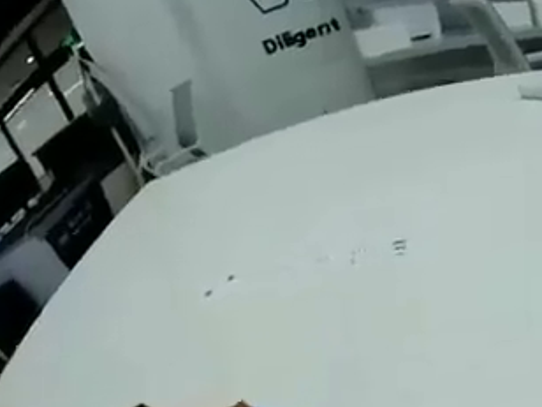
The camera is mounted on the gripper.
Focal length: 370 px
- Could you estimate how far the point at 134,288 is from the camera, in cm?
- Approx. 54.4 cm.
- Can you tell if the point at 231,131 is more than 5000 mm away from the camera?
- No.
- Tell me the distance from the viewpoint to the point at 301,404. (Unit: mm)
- Approx. 248 mm.
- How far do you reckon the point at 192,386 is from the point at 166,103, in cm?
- Approx. 230.9 cm.
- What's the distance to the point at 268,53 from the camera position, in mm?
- Approx. 2417 mm.
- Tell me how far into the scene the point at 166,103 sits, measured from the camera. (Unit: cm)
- Approx. 236.4 cm.
